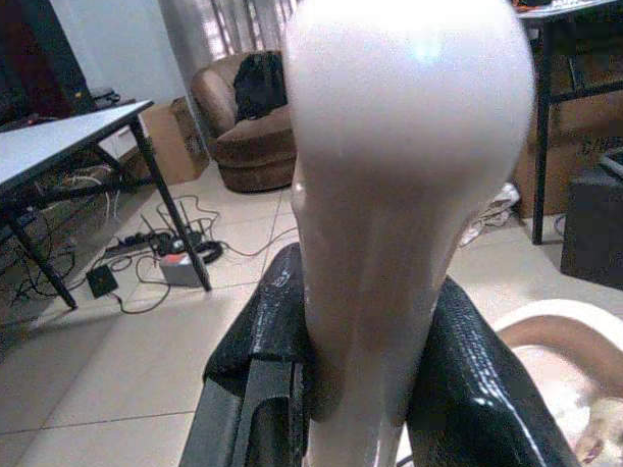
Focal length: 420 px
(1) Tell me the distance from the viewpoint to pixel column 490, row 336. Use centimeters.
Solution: 6.8 cm
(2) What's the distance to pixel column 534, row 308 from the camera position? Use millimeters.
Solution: 513 mm
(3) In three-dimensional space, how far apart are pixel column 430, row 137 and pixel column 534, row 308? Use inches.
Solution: 21.3 in
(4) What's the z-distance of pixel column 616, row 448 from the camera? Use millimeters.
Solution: 414 mm
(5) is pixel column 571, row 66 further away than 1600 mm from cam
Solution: no
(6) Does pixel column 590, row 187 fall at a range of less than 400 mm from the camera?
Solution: no
